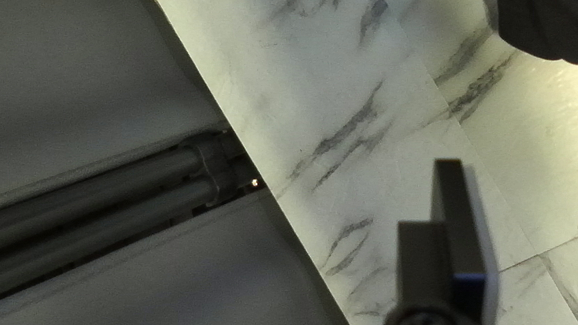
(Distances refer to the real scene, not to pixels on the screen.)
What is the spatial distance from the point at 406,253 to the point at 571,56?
0.253 m

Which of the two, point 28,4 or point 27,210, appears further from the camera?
point 28,4

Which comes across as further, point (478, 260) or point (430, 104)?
point (430, 104)

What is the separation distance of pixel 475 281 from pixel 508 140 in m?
0.311

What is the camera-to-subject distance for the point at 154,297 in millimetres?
453

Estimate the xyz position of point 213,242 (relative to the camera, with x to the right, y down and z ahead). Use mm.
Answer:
(-51, 55, 501)

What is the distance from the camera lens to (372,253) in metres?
0.474

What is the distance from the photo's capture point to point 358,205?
0.471m

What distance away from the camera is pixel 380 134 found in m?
0.448

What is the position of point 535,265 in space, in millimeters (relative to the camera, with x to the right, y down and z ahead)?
(144, 60, 405)

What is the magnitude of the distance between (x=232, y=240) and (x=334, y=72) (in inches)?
5.58

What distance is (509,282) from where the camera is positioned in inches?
16.51

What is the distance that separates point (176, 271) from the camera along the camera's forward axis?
471 millimetres

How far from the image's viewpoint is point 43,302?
0.411 m

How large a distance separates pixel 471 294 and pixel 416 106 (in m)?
0.332

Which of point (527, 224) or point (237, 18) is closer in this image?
point (527, 224)

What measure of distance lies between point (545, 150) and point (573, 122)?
0.022 metres

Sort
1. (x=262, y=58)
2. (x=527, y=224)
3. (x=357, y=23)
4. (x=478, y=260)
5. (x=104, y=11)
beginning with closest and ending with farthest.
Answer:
(x=478, y=260) → (x=527, y=224) → (x=357, y=23) → (x=262, y=58) → (x=104, y=11)

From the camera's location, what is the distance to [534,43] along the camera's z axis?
349 mm

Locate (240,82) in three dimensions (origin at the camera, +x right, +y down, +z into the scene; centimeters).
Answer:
(-3.2, -5.5, 50.5)

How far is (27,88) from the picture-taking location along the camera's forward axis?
463 mm

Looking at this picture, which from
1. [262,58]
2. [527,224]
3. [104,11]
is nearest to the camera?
[527,224]

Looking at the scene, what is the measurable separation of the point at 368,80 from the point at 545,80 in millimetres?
112
